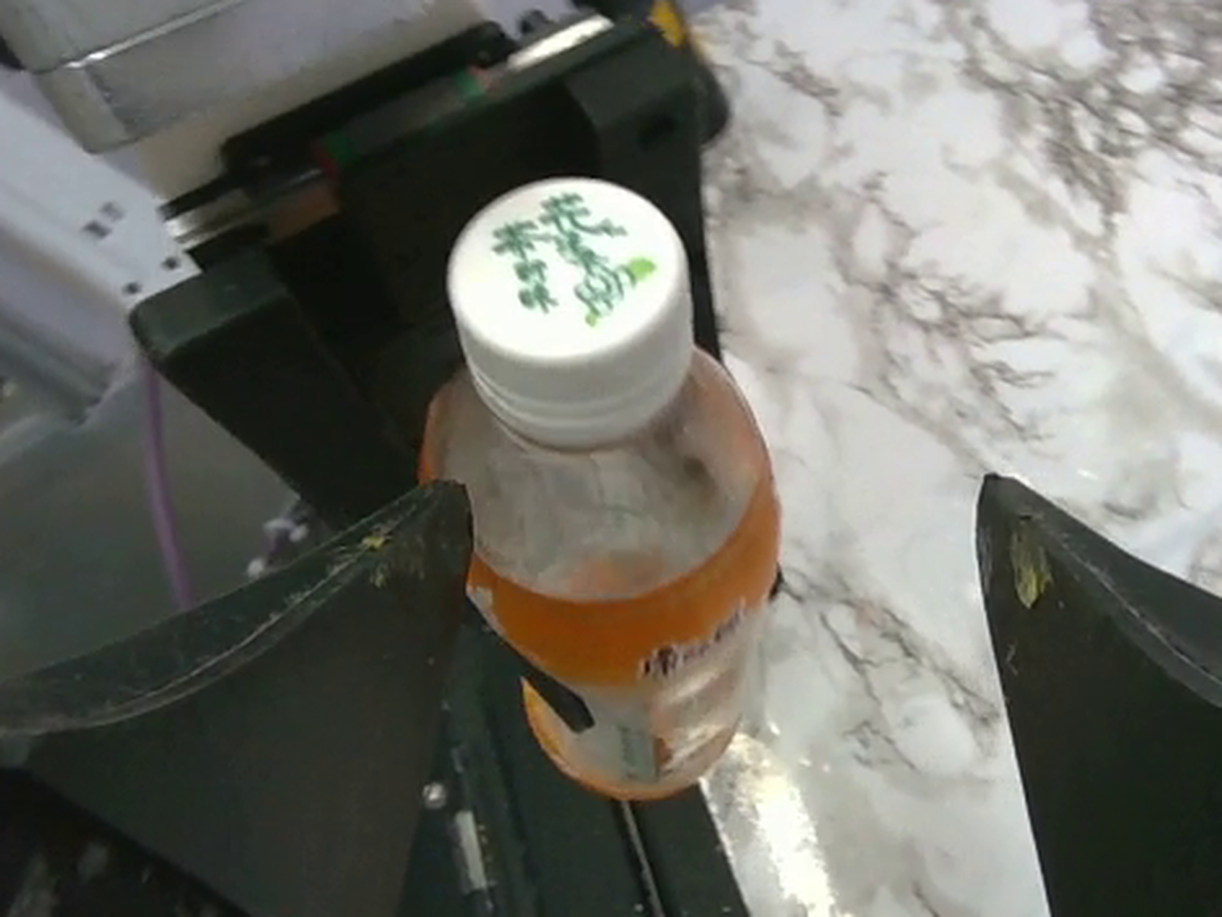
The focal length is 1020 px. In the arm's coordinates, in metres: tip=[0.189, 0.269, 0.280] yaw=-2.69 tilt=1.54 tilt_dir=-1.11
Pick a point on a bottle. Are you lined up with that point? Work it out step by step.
Bottle: at (604, 444)
Going straight down, the gripper lands at: (721, 505)
Offset right in the picture ≈ -0.009 m
Offset up in the picture ≈ 0.000 m
Picture right, in the arm's axes = (cos(yaw), sin(yaw)) = (cos(-2.69), sin(-2.69)) = (-0.900, -0.436)
Picture up, in the arm's axes = (-sin(yaw), cos(yaw)) = (0.436, -0.900)
Move = offset right · picture right + offset up · picture up = -0.009 · (-0.900, -0.436) + 0.000 · (0.436, -0.900) = (0.008, 0.004) m
Target = tip + move = (0.189, 0.269) + (0.008, 0.004) = (0.197, 0.273) m
Length of the move = √(0.008² + 0.004²) = 0.009 m
Lined up (within 0.02 m)? 0.009 < 0.02, so yes
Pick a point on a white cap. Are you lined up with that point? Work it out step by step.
White cap: at (568, 294)
Going straight down, the gripper lands at: (721, 505)
Offset right in the picture ≈ -0.002 m
Offset up in the picture ≈ 0.007 m
Picture right, in the arm's axes = (cos(yaw), sin(yaw)) = (cos(-2.69), sin(-2.69)) = (-0.900, -0.436)
Picture up, in the arm's axes = (-sin(yaw), cos(yaw)) = (0.436, -0.900)
Move = offset right · picture right + offset up · picture up = -0.002 · (-0.900, -0.436) + 0.007 · (0.436, -0.900) = (0.005, -0.005) m
Target = tip + move = (0.189, 0.269) + (0.005, -0.005) = (0.194, 0.264) m
Length of the move = √(0.005² + (-0.005)²) = 0.007 m
Lined up (within 0.02 m)? 0.007 < 0.02, so yes
